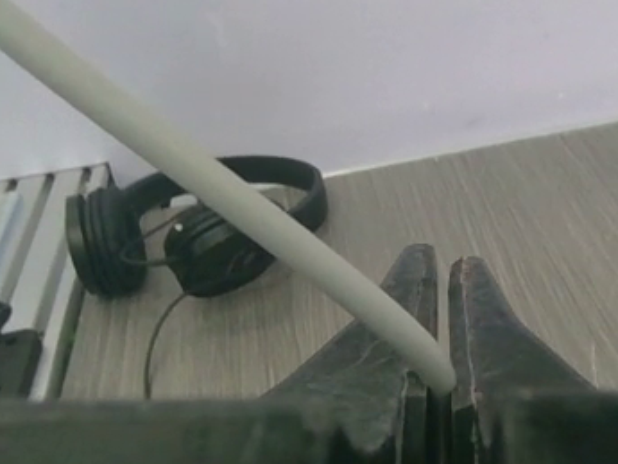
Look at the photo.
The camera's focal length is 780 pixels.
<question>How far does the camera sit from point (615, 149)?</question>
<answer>Depth: 58.5 cm.</answer>
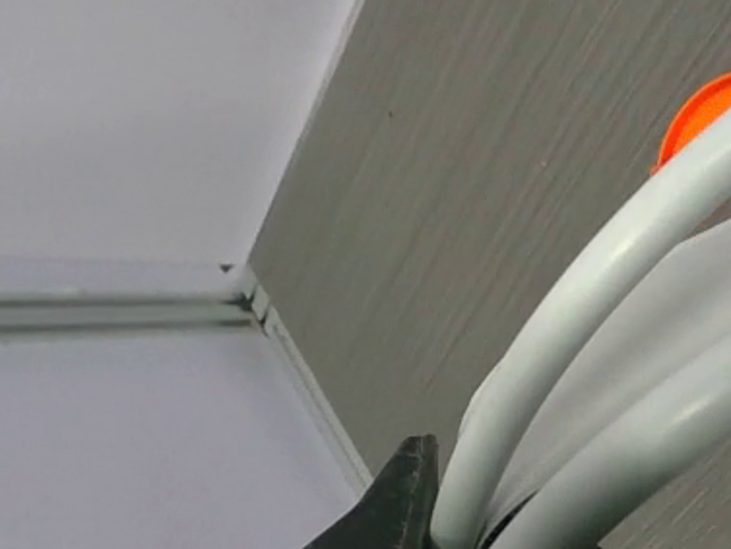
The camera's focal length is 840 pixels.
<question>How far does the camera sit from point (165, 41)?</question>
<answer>Depth: 64.4 cm.</answer>
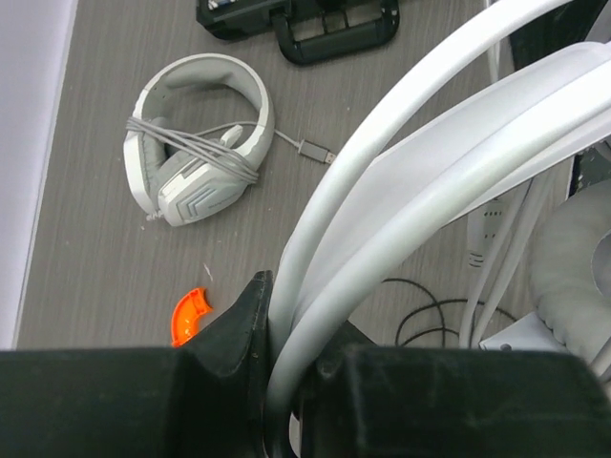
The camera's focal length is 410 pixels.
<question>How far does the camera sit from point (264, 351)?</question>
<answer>Depth: 7.8 cm.</answer>
